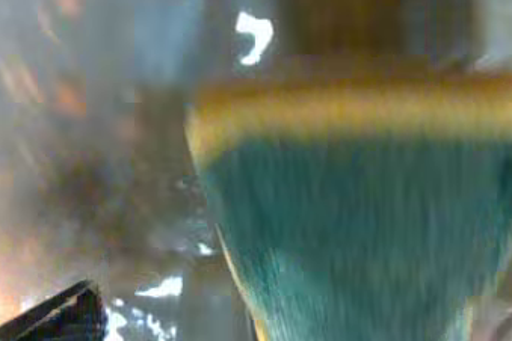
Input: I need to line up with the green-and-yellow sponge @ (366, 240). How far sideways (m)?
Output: 0.007 to the right
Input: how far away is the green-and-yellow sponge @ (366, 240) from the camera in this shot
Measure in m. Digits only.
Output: 0.073
